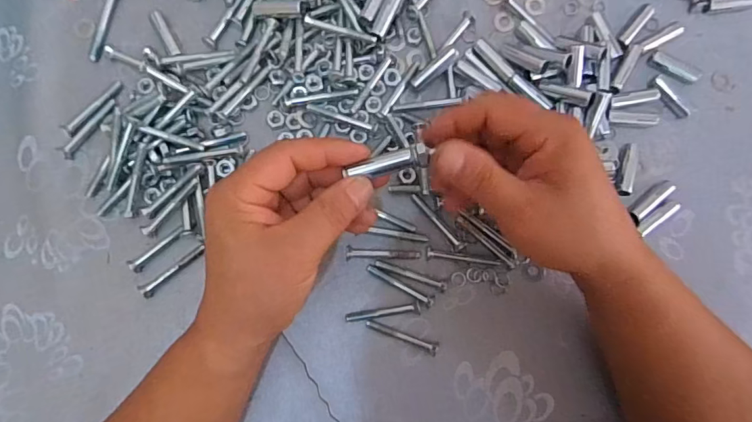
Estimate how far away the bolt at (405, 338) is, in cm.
34.7
